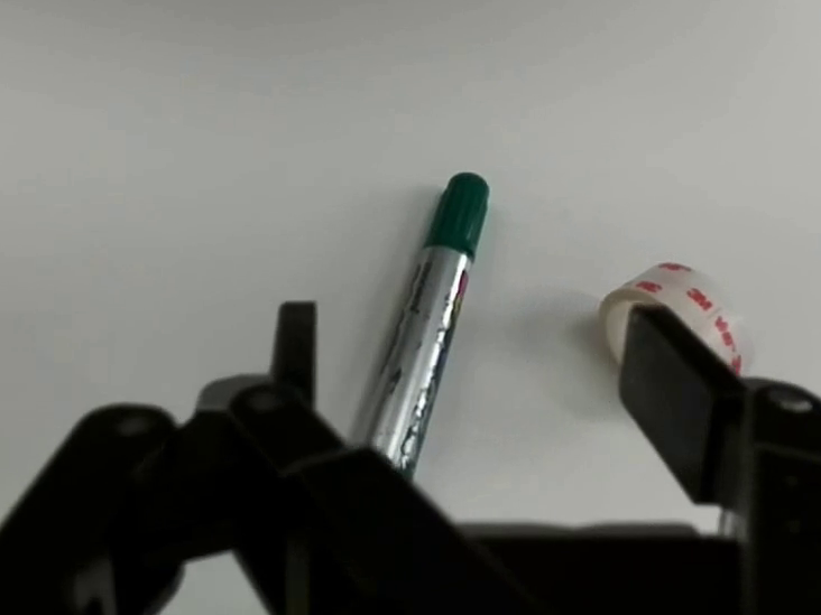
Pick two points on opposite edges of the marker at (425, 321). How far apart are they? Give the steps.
Actual size ≈ 1.8 cm
Edge pixels: (398, 313), (453, 329)
Size in the image = √((453 - 398)² + (329 - 313)²) = 57 px
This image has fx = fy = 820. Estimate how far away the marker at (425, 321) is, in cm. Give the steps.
Depth = focal length × actual size / size in the image = 820 × 1.8 / 57 = 25.9 cm
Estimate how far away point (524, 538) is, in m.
0.10
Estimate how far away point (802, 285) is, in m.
0.30
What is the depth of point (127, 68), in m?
0.30
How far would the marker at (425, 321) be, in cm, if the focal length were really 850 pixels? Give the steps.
Depth = focal length × actual size / size in the image = 850 × 1.8 / 57 = 26.8 cm
